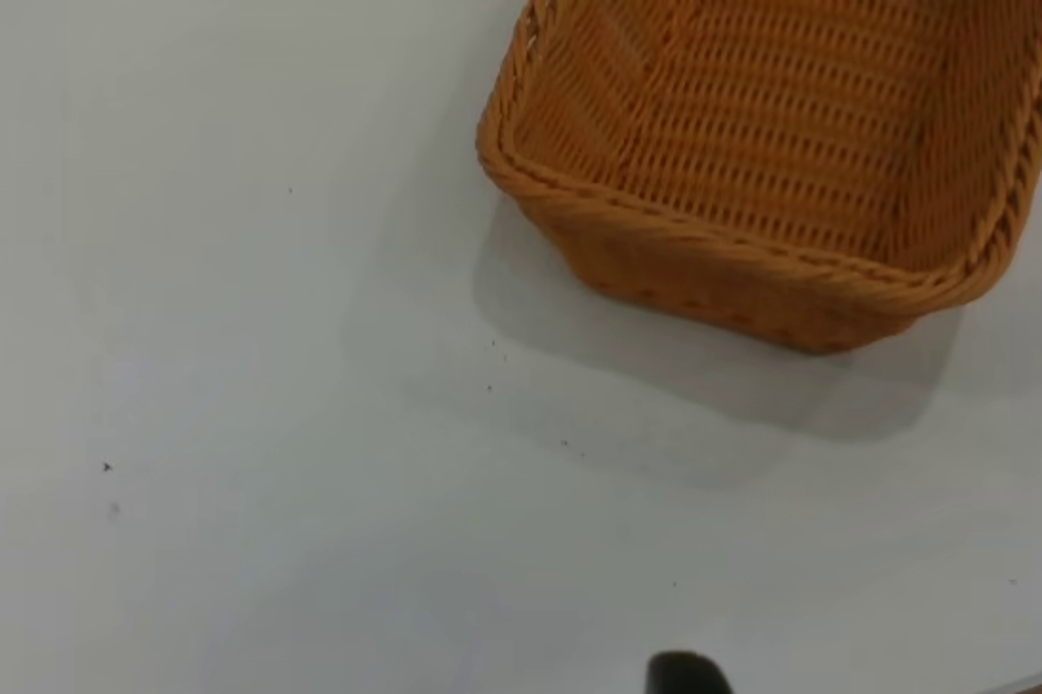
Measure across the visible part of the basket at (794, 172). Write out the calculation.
Physical size ~ 19.5 cm
Edges: (491, 176), (1037, 176)
Apparent size = 1037 - 491 = 546 px
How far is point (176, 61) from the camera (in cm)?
60.5
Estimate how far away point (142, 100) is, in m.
0.594
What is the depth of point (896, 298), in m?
0.393
